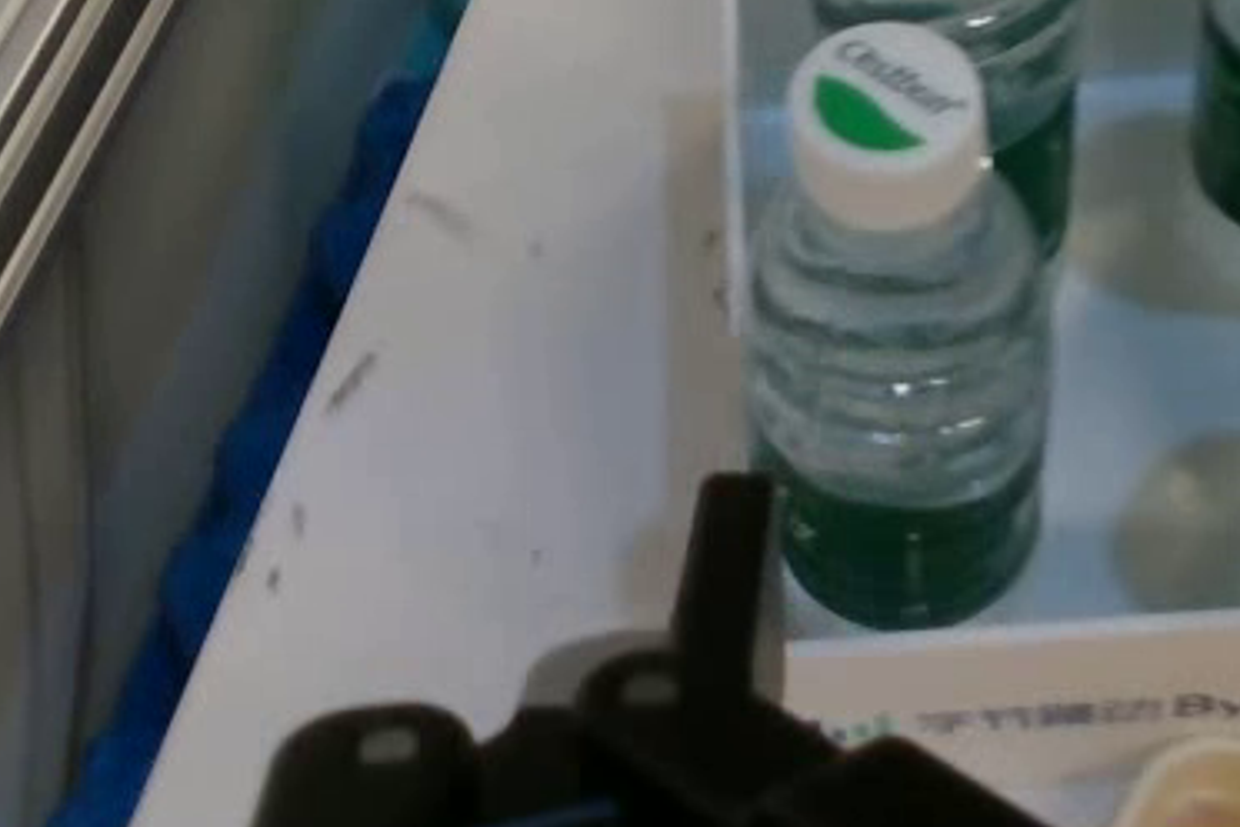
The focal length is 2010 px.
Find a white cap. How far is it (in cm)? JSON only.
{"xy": [888, 118], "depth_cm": 32.2}
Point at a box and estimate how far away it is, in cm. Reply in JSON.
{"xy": [1161, 625], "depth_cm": 38.5}
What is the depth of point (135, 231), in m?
0.811
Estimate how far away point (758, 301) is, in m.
0.365
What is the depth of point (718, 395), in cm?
50.9
